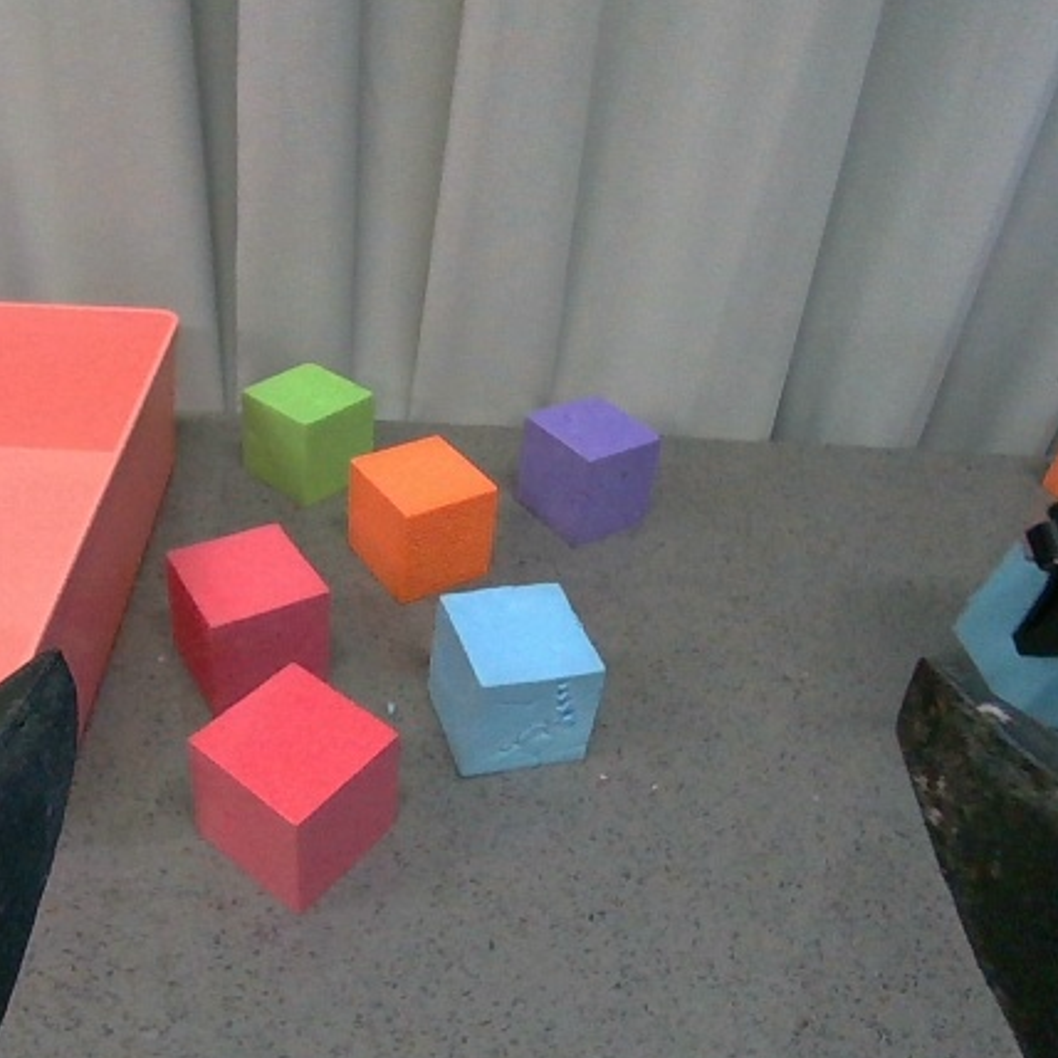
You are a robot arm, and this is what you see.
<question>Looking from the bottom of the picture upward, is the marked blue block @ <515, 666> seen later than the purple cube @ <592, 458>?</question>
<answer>no</answer>
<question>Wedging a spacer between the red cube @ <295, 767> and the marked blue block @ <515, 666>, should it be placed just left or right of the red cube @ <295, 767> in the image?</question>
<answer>right</answer>
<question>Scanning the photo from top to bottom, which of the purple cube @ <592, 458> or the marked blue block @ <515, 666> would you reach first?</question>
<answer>the purple cube</answer>
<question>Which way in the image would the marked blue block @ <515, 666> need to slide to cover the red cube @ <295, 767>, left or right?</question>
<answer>left</answer>
